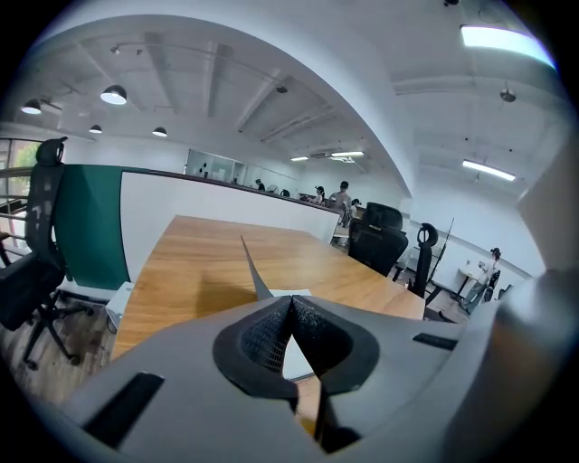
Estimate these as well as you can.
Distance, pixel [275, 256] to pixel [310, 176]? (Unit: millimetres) 6407
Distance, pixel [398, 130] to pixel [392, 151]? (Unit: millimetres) 574
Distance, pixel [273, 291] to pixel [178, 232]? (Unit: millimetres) 484
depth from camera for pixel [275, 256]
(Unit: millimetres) 572
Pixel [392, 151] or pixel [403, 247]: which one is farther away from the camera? pixel [392, 151]
